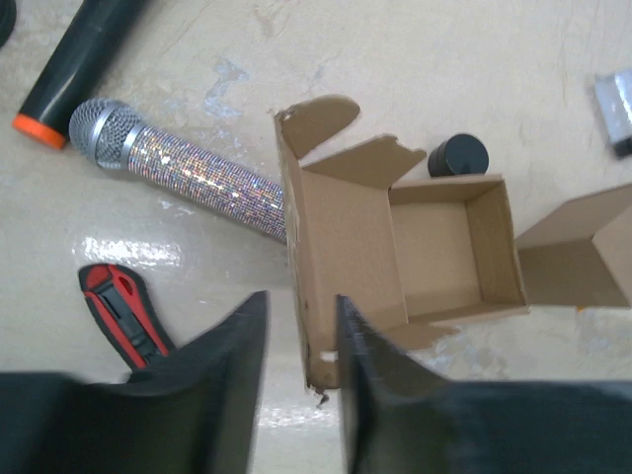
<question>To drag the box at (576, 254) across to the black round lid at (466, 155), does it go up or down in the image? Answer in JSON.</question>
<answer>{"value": "up"}</answer>
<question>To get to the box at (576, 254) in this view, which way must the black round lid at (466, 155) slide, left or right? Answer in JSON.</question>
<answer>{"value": "right"}</answer>
